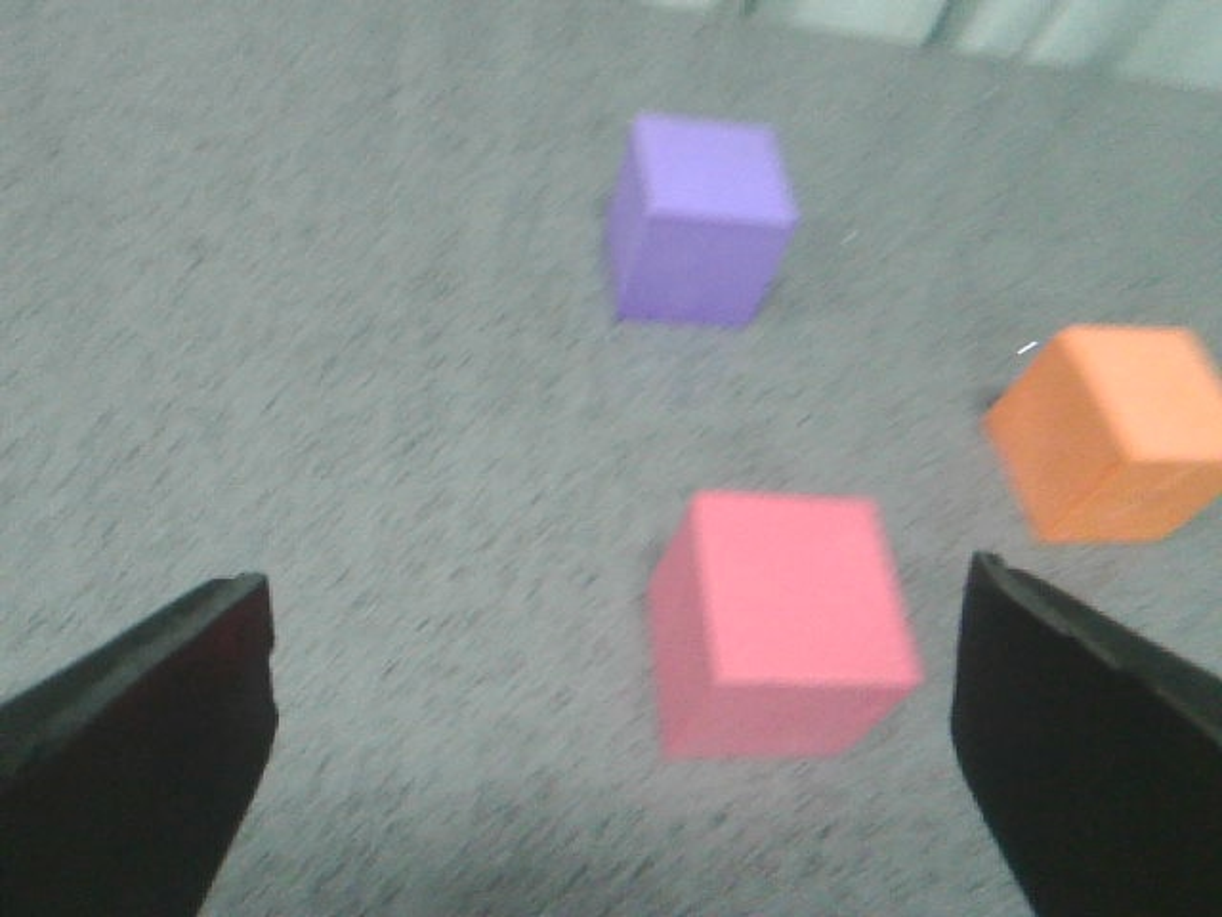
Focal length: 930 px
Question: What's the pink-red block near [783, 640]'s width?
Answer: ~0.081 m.

Question: What's the spatial distance between the purple block near [701, 218] and the orange block near [1104, 434]?
Answer: ~0.169 m.

Question: Work out how far the purple block near [701, 218] is from the camera's viewpoint.
Answer: ~0.366 m.

